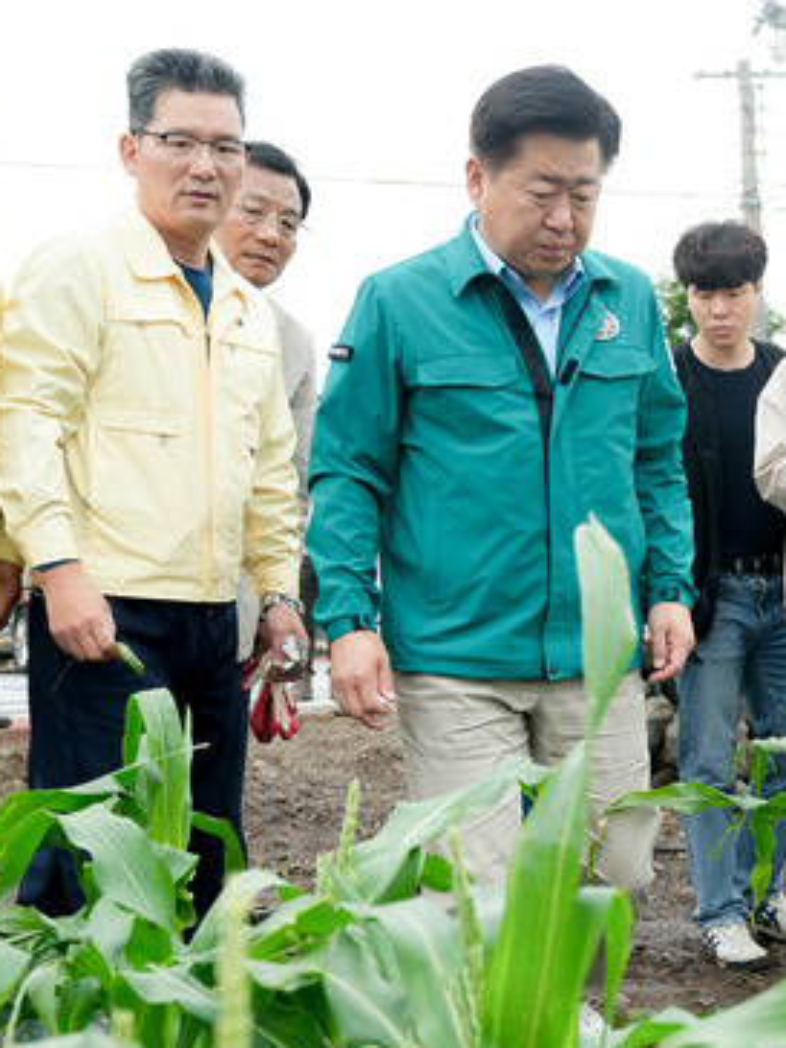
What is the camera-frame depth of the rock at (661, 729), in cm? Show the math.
Edges: (659, 695), (659, 759)
Physical size parallel to the image plane ≈ 25.3 cm
Apparent size = 759 - 695 = 64 px
Focal length ≈ 1590 px
Distance = focal length * physical size / apparent size = 1590 * 25.3 / 64 = 628.5 cm
